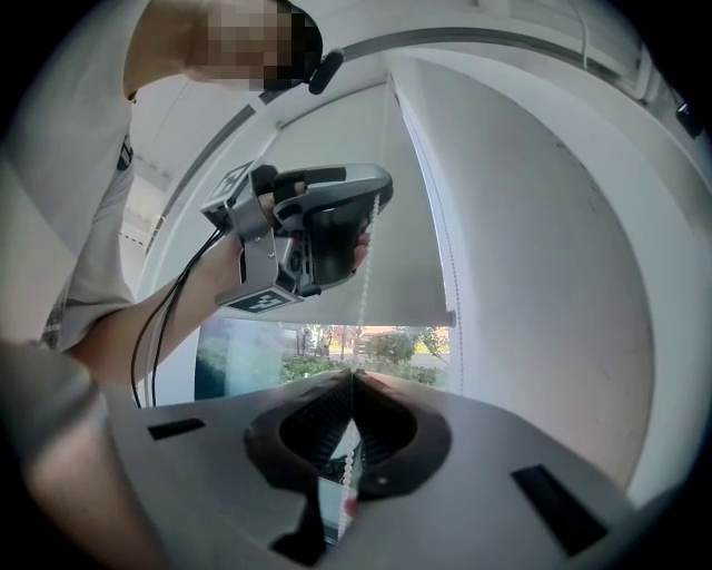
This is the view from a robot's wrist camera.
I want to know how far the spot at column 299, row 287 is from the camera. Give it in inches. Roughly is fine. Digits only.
6

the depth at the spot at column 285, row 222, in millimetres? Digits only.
139

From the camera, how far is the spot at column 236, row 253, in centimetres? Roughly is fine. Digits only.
13

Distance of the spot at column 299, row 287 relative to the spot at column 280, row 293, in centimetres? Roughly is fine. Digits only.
2

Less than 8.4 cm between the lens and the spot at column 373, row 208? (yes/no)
no

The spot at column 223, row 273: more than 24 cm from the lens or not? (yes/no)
no

